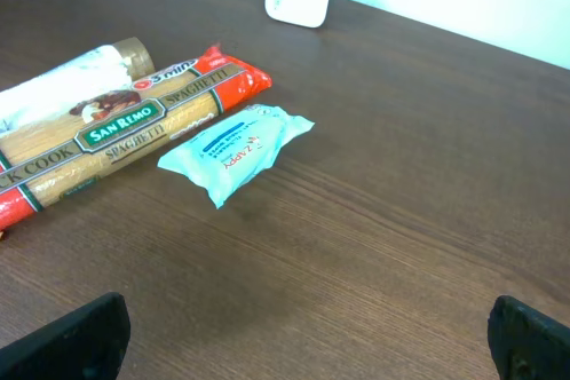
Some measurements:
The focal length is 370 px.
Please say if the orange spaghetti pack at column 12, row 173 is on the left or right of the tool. Left
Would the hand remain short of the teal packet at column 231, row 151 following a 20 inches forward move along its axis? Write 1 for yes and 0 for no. 0
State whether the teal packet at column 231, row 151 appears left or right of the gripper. Left
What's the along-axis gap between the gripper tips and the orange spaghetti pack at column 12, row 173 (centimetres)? 19 centimetres
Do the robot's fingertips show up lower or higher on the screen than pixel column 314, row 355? Higher
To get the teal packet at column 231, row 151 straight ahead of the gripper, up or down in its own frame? Down
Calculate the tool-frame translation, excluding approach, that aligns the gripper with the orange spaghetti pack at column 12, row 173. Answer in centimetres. Left 23 centimetres, down 4 centimetres
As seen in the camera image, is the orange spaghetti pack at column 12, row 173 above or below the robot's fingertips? Above
